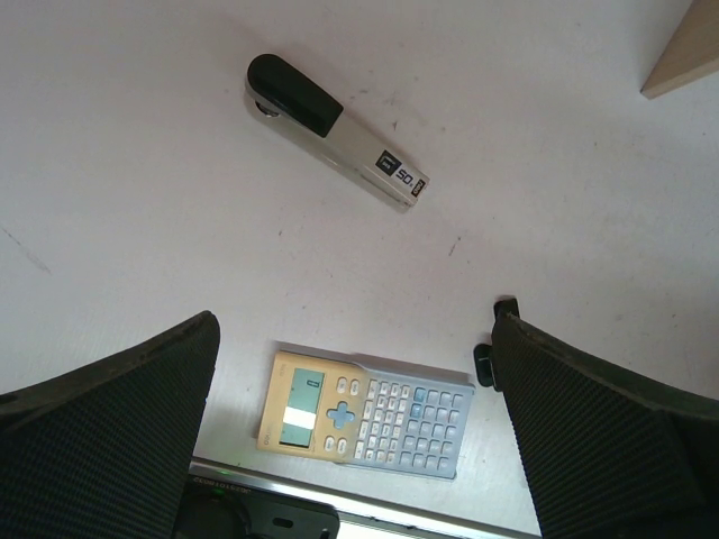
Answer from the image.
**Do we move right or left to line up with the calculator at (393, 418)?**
right

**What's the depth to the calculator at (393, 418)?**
34.4 centimeters

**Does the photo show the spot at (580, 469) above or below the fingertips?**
below

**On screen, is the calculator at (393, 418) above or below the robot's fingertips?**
below

